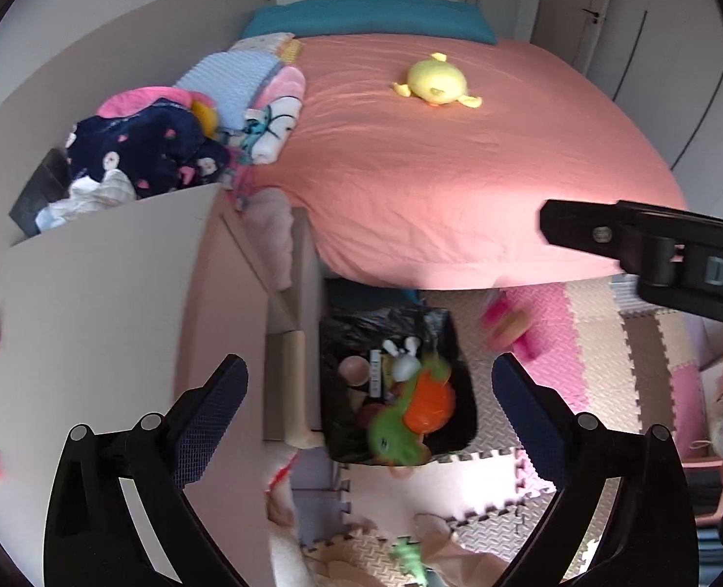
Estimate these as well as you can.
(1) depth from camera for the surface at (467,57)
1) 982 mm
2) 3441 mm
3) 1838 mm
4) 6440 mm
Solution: 1) 982 mm
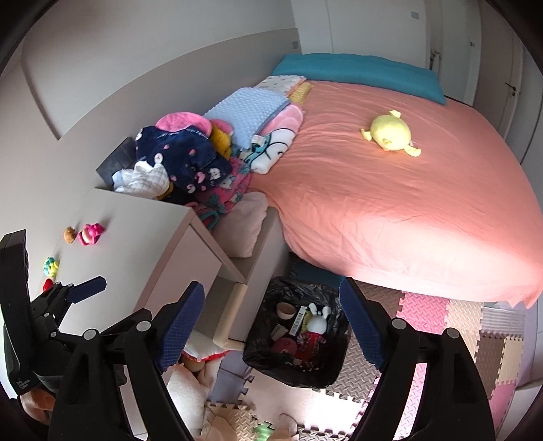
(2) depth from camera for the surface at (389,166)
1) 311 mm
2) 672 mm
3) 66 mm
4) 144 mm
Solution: 2) 672 mm
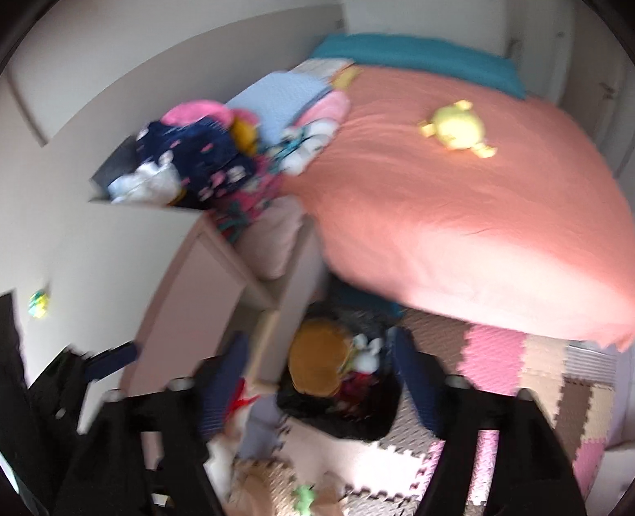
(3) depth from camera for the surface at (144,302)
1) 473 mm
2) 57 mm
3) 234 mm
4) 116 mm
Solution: 3) 234 mm
